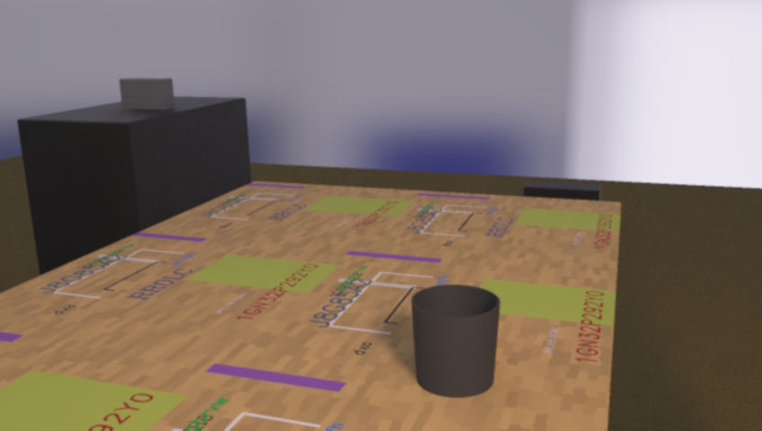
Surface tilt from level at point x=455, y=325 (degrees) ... 87 degrees
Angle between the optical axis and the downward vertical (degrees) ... 75 degrees
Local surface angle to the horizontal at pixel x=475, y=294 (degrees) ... 87 degrees
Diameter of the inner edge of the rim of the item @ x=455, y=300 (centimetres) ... 7 cm
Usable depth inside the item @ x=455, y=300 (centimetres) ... 7 cm
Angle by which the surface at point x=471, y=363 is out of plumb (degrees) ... 3 degrees
